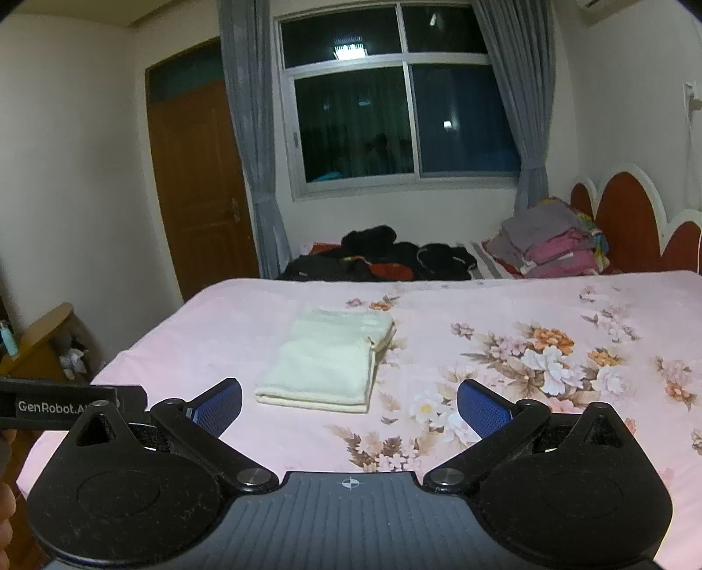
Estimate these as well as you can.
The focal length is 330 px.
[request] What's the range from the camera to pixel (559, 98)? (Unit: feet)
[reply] 6 ft
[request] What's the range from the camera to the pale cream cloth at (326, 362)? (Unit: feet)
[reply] 2 ft
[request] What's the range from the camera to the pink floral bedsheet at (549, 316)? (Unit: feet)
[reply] 2 ft
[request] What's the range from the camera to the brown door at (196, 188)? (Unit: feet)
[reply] 8 ft
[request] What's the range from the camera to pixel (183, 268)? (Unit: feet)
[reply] 9 ft
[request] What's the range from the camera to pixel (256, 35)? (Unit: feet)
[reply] 6 ft
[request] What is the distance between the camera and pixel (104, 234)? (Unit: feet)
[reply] 6 ft
